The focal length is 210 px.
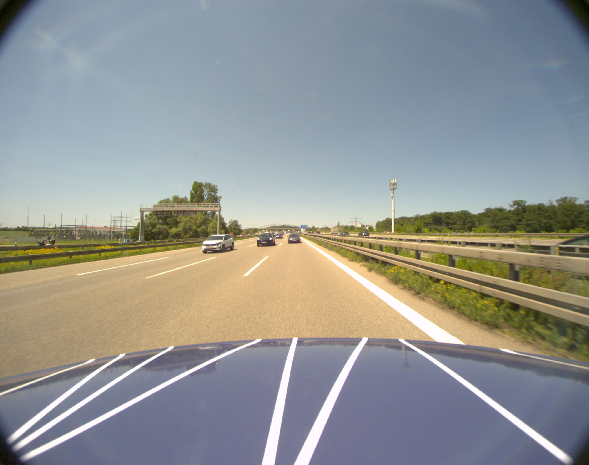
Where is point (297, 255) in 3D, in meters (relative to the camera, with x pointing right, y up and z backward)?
(0.12, -1.48, -14.44)

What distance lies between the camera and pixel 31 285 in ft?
25.9

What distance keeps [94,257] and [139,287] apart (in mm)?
15132

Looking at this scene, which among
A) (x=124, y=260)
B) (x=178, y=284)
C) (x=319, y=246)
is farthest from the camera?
(x=319, y=246)

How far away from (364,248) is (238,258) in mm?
8388

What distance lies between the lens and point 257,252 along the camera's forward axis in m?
18.4

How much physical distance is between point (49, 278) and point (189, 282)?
7393mm

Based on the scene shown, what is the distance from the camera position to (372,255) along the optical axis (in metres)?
8.63

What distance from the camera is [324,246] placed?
20614 mm

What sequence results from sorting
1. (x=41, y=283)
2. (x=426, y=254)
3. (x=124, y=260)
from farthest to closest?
(x=124, y=260), (x=41, y=283), (x=426, y=254)

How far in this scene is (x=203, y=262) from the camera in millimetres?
12964

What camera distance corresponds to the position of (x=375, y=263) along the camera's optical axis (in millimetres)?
9563

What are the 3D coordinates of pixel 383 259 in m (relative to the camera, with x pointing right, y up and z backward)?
(3.19, -0.89, -7.55)

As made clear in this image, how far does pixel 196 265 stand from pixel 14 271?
8977 millimetres

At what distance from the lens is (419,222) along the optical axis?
52.2 metres

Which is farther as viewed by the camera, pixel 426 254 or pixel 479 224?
pixel 479 224

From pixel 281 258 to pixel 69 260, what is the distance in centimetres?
1394

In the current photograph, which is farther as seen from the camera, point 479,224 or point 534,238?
point 479,224

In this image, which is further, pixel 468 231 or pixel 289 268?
pixel 468 231

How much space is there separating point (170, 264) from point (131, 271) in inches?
90.2

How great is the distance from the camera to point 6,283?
842 cm

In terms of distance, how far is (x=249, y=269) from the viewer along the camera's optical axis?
987 centimetres

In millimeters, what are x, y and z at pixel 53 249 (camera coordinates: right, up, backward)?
(-21108, -1269, -18007)
